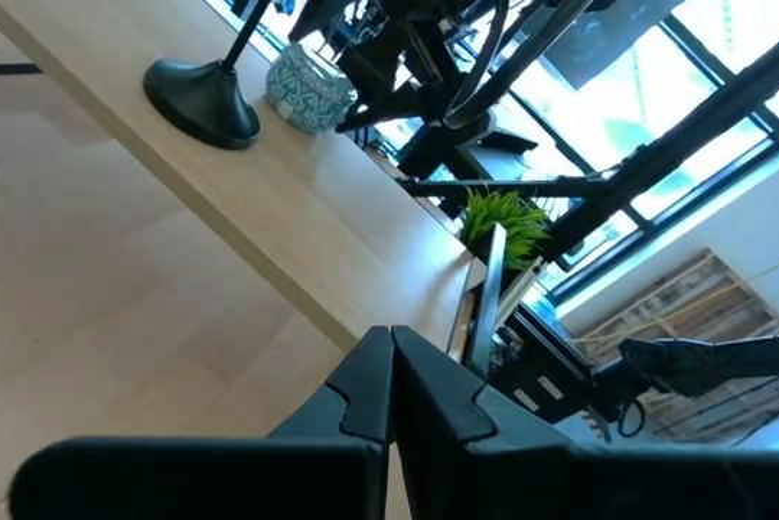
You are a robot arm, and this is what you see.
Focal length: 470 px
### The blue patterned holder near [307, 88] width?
Around 5.9 cm.

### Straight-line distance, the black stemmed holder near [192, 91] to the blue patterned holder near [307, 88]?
Around 9.1 cm.

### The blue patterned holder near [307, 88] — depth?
Around 31.5 cm.

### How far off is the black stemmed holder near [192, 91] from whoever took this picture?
Around 24.9 cm.

